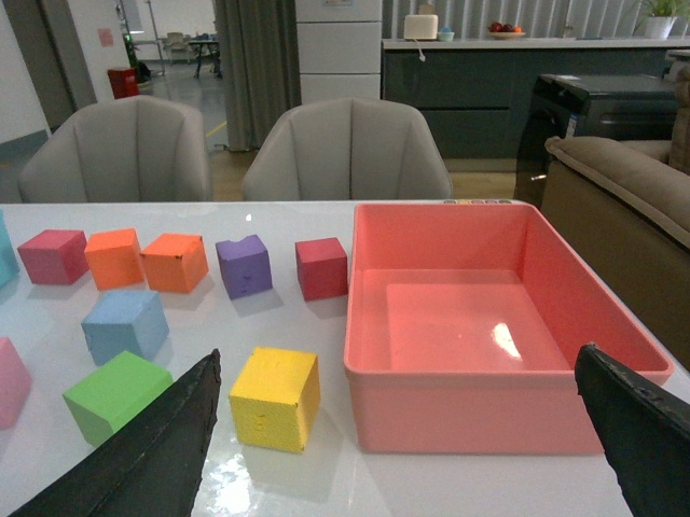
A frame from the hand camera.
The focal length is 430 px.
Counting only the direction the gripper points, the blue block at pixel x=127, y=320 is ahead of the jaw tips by 27.5 cm.
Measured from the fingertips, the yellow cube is 27.2 cm away.
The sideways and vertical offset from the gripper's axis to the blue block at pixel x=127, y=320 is 23.3 cm left and 20.1 cm down.
